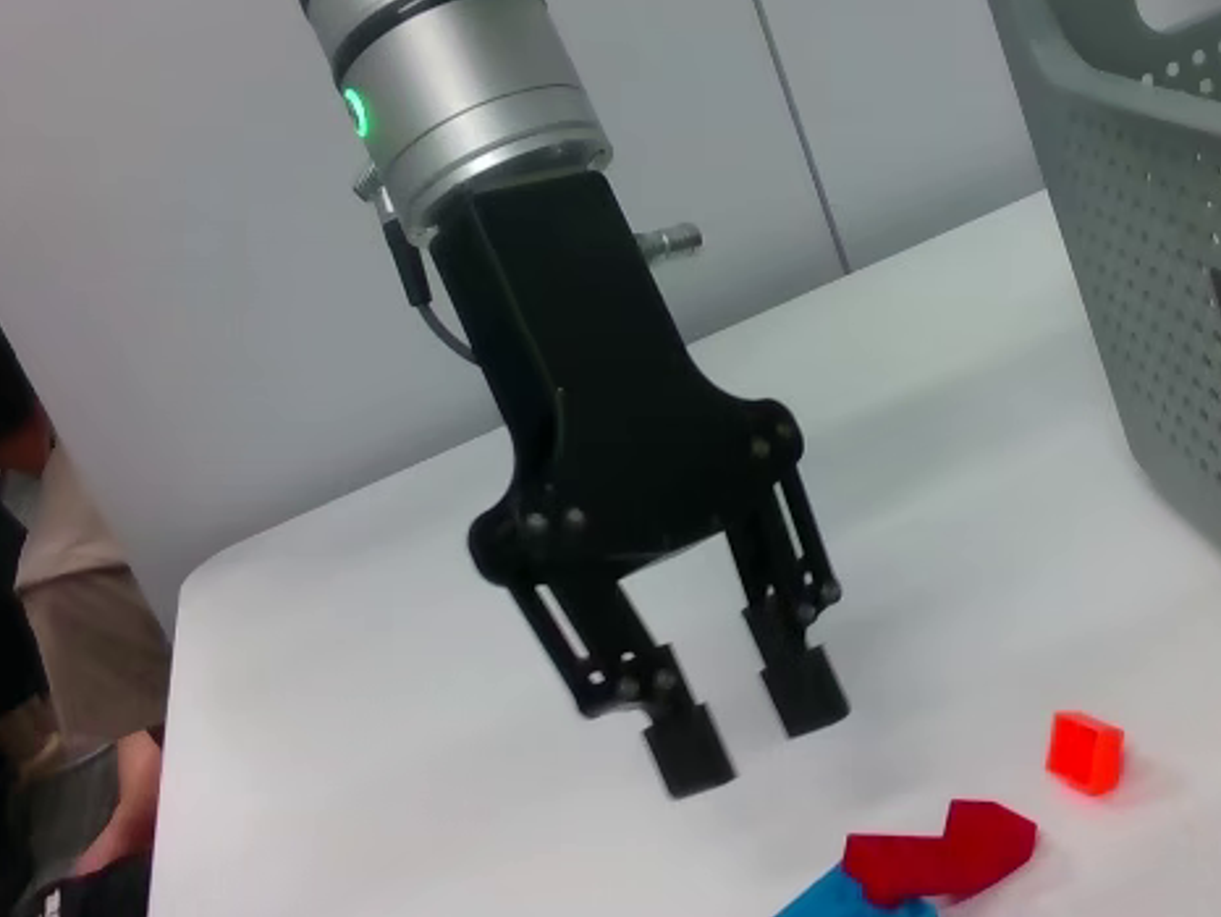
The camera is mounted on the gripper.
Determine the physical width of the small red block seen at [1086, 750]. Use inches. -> 0.8 in
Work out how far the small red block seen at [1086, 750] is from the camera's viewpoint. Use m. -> The depth is 0.413 m.
